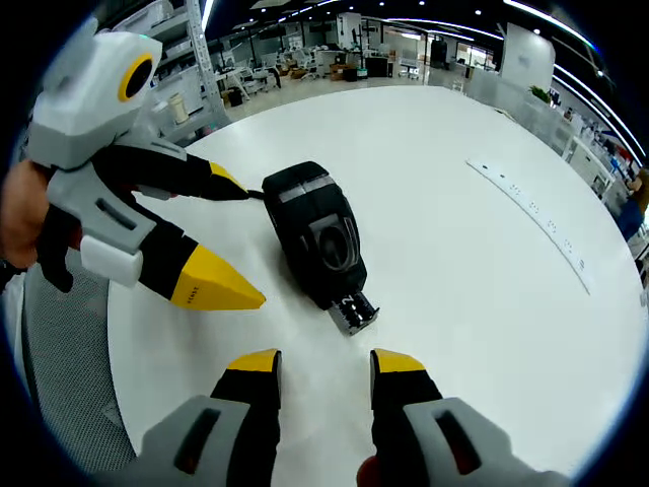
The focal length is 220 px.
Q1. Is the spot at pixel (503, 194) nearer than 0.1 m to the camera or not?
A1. no

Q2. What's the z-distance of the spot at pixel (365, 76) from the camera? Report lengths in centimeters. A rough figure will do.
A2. 337 cm

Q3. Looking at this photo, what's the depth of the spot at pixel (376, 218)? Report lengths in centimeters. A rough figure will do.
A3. 21 cm

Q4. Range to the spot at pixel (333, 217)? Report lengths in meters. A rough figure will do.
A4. 0.12 m

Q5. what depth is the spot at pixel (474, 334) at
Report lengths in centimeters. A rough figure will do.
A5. 14 cm

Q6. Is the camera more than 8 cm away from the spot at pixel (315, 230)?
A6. yes

